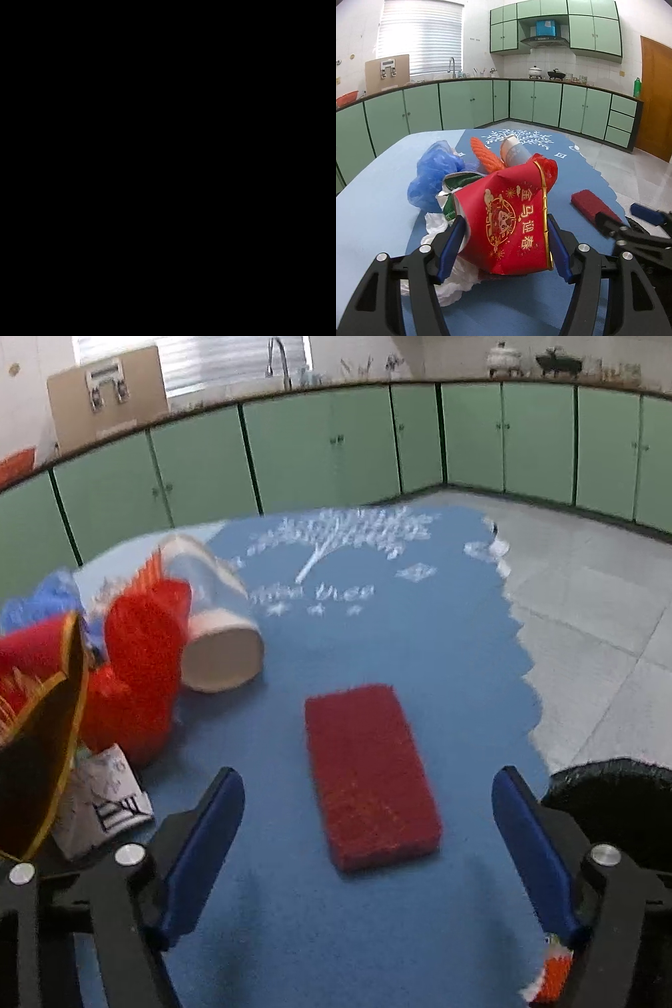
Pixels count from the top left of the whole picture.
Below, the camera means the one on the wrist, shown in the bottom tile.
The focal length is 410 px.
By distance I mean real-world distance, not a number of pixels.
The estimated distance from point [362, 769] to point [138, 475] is 1.72 meters.
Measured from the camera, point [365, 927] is 0.12 meters away.
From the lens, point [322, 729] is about 0.17 meters away.
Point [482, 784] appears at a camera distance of 0.15 meters.
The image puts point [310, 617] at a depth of 0.28 meters.
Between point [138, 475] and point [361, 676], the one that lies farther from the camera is point [138, 475].
